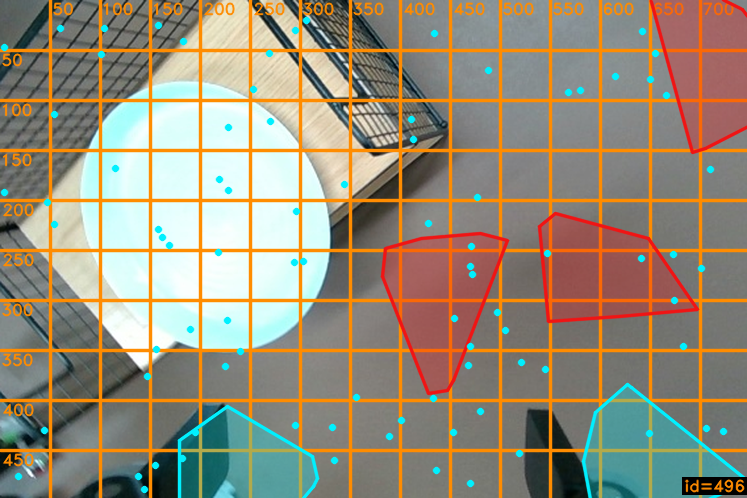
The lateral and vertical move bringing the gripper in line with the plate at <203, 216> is 5.4 inches left and 1.9 inches up.
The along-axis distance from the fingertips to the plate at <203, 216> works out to 8.1 inches.
